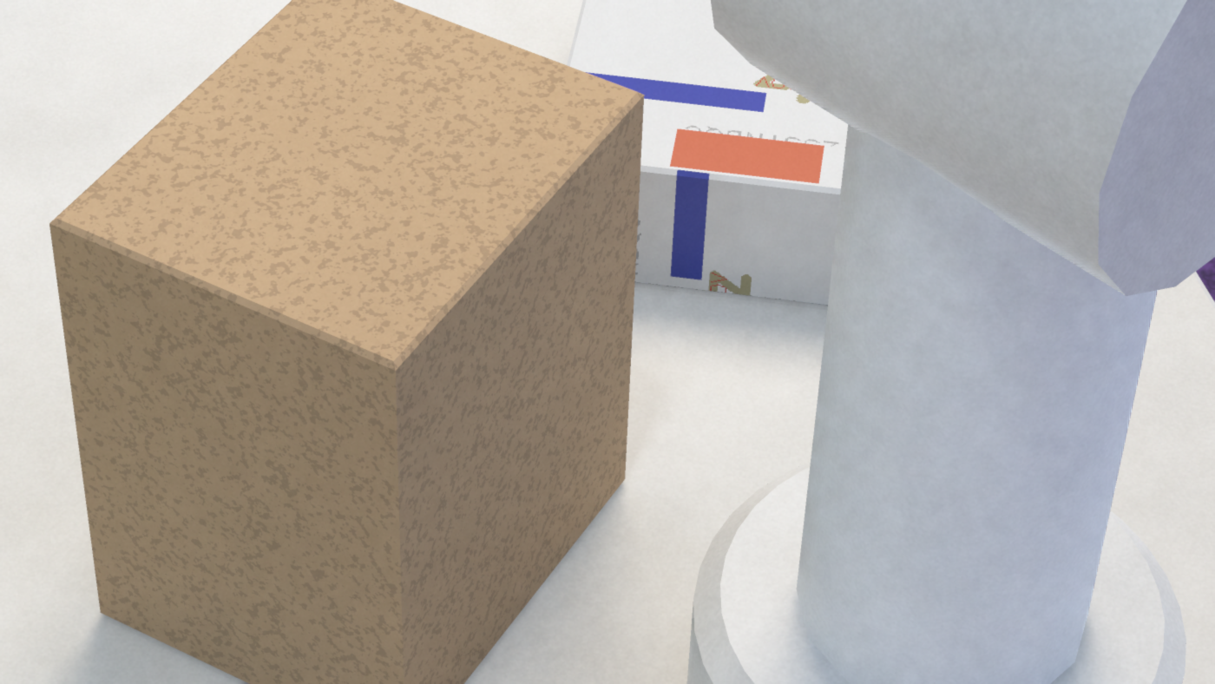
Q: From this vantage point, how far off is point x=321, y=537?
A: 45.3 cm
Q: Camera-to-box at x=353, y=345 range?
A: 42.1 cm
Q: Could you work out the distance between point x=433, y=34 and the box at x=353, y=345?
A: 7.3 cm
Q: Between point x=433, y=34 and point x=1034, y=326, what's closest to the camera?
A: point x=1034, y=326
